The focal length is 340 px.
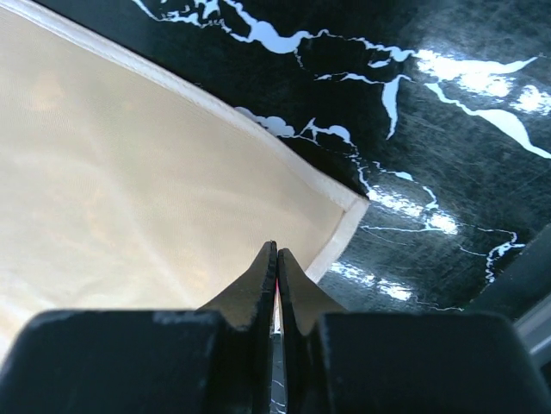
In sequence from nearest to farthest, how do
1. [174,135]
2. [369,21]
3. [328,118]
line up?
[369,21] < [328,118] < [174,135]

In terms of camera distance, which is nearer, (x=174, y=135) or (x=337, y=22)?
(x=337, y=22)

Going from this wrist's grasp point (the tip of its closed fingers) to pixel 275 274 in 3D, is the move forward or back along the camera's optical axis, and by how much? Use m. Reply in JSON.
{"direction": "back", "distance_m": 0.036}

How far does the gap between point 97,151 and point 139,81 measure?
0.162 feet

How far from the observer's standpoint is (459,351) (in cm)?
3.2

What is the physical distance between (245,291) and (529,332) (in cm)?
16.4

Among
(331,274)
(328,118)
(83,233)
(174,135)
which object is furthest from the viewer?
(83,233)

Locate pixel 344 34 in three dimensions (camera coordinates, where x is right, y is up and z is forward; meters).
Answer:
(0.023, 0.062, 0.118)

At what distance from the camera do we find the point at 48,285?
0.253 m

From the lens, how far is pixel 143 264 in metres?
0.213

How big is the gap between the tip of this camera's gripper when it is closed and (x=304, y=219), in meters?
0.026

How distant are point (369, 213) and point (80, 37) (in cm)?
14.7

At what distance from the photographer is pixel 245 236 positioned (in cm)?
18.0

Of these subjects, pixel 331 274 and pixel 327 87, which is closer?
pixel 327 87

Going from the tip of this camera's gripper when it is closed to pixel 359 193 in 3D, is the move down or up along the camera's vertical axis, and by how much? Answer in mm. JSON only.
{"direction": "up", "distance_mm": 27}

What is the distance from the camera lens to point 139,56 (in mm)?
140

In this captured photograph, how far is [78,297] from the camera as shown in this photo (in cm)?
25.2

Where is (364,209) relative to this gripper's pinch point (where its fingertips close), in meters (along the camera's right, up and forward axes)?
(0.041, 0.020, 0.005)

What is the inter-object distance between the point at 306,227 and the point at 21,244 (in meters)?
0.205

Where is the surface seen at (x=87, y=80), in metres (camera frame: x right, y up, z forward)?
(-0.088, 0.059, 0.152)

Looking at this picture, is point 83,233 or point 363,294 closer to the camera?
point 363,294

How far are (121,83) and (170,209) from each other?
0.066m

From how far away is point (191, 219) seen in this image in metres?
0.182

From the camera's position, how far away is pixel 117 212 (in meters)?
0.193

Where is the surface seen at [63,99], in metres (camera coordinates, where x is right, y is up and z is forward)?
(-0.104, 0.054, 0.161)

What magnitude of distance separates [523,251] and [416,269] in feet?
0.150

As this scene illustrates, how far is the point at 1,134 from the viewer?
18.3 cm
